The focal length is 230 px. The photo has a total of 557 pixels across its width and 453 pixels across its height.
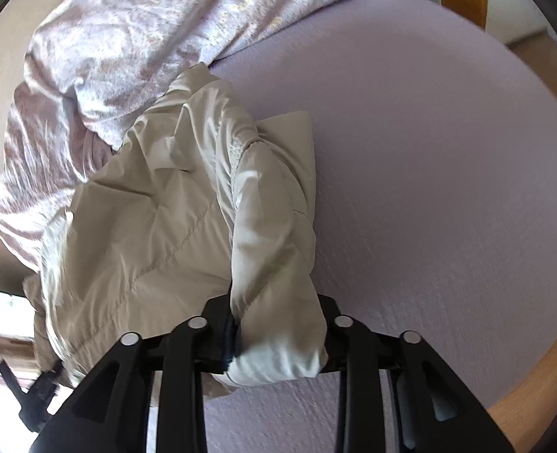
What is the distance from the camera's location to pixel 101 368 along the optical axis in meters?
0.046

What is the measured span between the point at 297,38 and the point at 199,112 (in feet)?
0.615

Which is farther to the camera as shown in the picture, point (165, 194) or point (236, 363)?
point (165, 194)

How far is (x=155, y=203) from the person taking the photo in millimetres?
202

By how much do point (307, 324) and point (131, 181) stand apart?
20.5 centimetres

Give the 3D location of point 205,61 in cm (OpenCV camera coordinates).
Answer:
(-9.5, -22.0, 23.5)

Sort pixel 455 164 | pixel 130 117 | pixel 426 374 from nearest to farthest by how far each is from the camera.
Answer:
pixel 426 374 < pixel 455 164 < pixel 130 117

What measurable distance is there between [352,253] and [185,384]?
0.123 meters

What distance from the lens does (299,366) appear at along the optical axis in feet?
0.215

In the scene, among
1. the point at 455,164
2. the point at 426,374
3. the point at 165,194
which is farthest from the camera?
the point at 165,194

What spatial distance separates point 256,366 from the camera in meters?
0.070

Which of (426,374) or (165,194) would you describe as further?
(165,194)

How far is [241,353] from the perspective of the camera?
0.237 ft

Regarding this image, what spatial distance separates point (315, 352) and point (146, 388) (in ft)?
0.191

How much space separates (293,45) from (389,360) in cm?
31.5

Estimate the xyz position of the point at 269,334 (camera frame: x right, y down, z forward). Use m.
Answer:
(-0.003, 0.037, 0.072)

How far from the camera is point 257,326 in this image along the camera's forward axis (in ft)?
0.244

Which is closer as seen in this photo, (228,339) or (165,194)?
(228,339)

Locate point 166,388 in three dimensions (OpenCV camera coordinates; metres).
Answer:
(-0.030, 0.044, 0.045)

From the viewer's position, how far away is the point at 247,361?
0.071 meters

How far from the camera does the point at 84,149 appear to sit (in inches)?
10.89

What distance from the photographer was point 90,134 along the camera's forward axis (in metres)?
0.272

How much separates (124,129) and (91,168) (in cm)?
9.4
